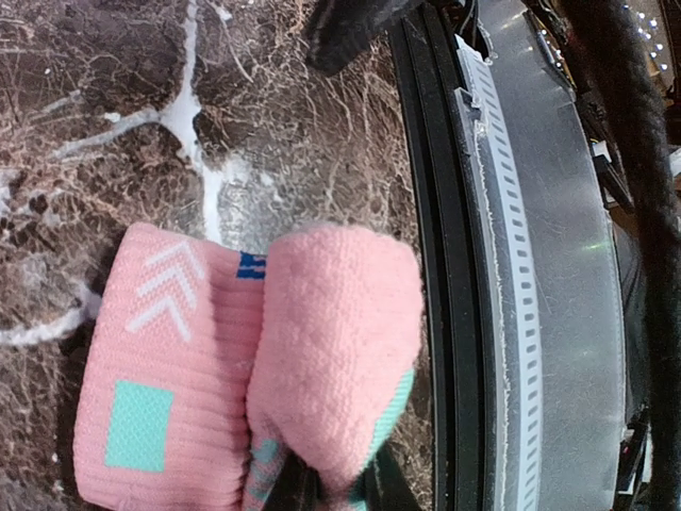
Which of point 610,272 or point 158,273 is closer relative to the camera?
point 158,273

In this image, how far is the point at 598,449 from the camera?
32.1cm

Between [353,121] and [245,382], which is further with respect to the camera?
[353,121]

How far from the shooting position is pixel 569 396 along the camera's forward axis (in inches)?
10.19

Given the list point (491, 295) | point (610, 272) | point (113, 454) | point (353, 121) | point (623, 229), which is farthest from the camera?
point (623, 229)

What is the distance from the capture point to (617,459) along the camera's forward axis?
405 mm

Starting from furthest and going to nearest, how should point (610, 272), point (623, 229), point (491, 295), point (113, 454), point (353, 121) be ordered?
point (623, 229)
point (610, 272)
point (491, 295)
point (353, 121)
point (113, 454)

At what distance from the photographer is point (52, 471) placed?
0.220 feet

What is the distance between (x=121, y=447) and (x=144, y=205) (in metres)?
0.068

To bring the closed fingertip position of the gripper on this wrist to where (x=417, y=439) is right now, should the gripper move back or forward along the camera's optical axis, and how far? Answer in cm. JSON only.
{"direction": "forward", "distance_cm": 5.7}

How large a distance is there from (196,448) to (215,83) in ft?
0.391

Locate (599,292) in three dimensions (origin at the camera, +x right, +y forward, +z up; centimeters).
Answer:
(33.0, 36.7, -4.3)

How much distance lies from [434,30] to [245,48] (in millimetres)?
175

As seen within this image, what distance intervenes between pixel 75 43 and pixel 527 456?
325 millimetres

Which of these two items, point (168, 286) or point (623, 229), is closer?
point (168, 286)

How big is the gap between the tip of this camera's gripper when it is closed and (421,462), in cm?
8.0

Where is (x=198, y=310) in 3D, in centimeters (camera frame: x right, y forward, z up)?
(-3.4, 8.7, -1.3)

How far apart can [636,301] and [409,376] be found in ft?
2.914

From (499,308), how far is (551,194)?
0.574 feet

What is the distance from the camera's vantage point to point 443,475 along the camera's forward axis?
0.153 m

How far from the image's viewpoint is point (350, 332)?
0.078 m

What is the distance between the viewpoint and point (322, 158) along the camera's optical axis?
5.65 inches

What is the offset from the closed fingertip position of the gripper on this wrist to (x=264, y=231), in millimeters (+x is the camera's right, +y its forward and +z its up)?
(-25, 32, 60)

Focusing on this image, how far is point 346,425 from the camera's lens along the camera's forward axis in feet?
0.240

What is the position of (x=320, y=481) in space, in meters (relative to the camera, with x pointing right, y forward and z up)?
(-0.003, 0.072, -0.051)

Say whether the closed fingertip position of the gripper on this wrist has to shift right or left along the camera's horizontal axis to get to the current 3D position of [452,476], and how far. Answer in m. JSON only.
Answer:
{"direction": "right", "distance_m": 0.061}

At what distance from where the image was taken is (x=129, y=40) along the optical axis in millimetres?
101
